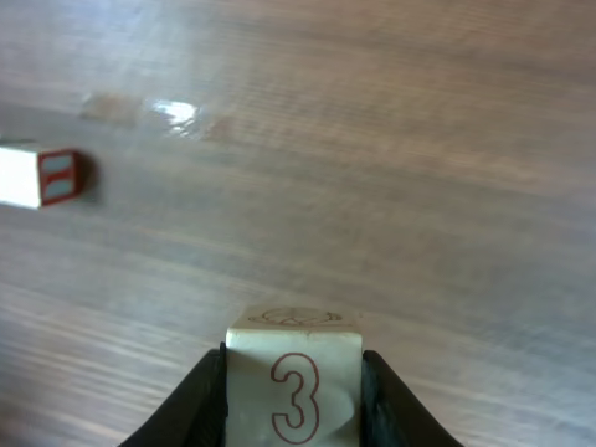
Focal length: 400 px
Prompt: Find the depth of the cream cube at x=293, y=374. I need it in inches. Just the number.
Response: 3.3

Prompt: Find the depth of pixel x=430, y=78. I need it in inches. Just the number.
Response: 7.4

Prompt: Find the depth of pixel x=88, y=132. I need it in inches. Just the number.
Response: 8.9

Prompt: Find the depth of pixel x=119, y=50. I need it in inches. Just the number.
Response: 8.3

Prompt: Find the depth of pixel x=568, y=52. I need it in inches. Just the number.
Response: 6.9

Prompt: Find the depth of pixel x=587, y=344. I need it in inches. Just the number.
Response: 8.2

